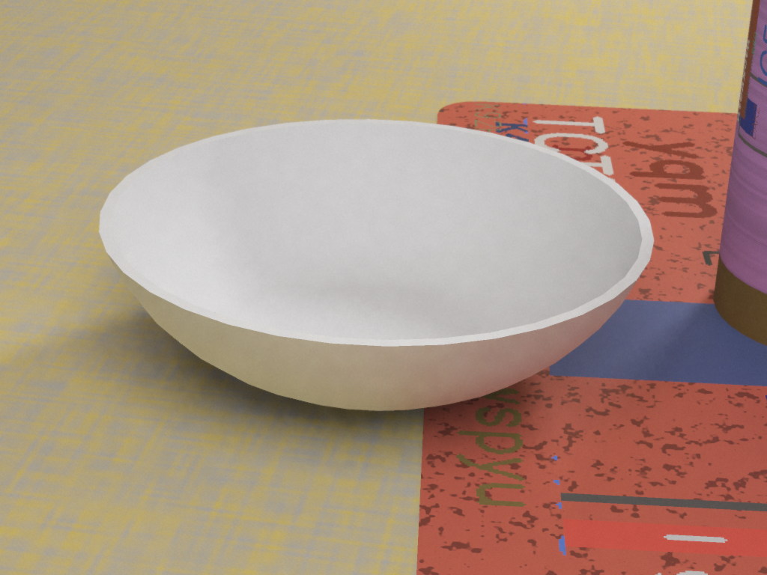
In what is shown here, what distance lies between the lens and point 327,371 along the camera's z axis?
0.38m

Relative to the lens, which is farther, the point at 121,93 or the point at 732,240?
the point at 121,93

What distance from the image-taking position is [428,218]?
49.1 cm

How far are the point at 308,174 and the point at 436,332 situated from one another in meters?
0.07

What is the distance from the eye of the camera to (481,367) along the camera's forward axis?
15.13 inches

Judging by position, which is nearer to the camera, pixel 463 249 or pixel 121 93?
pixel 463 249

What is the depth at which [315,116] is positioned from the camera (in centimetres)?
60.8

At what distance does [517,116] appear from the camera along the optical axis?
0.61m

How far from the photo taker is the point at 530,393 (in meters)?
0.43

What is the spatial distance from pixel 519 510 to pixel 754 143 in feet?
0.42

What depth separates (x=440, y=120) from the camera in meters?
0.61

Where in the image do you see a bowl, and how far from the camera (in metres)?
[375, 257], 0.486 metres

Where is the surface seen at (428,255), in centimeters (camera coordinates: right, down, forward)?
(1.3, -0.9, 48.5)

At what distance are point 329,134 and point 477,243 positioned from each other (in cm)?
5.5

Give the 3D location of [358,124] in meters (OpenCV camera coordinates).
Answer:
(-0.007, -0.048, 0.495)

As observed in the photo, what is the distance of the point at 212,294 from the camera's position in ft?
1.50

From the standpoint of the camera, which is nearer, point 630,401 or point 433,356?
point 433,356

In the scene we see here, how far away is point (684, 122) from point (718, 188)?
0.202 feet
